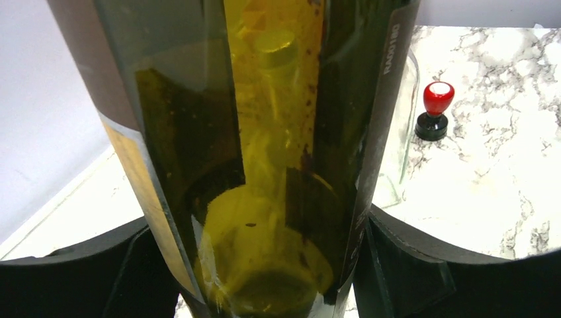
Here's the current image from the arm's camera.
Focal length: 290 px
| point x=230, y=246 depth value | 69 millimeters |
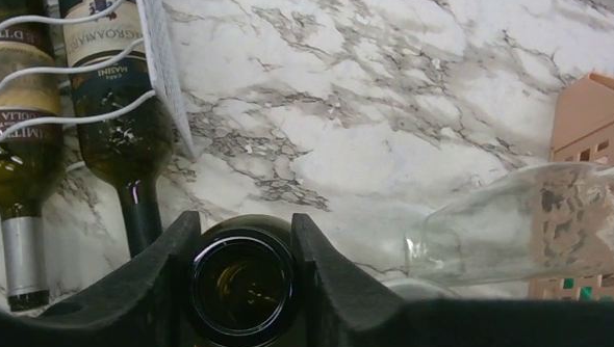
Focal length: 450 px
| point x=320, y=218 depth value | 403 millimeters |
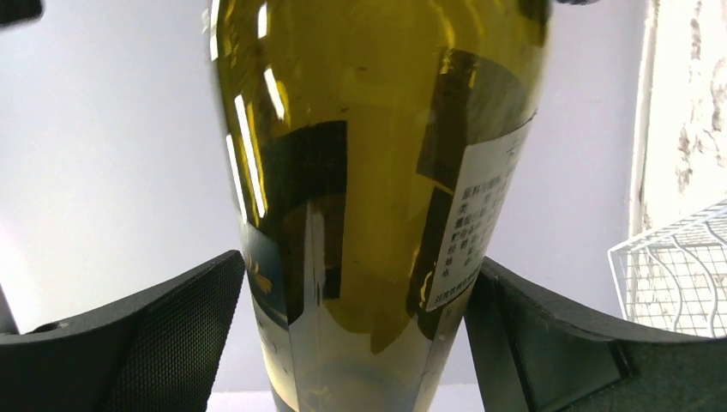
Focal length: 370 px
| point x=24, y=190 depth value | 695 millimeters |
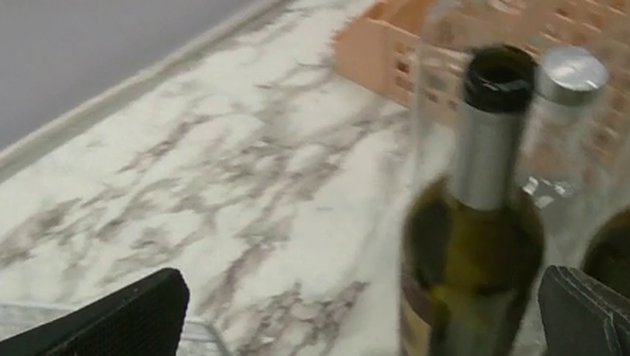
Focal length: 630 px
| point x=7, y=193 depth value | 608 millimeters |
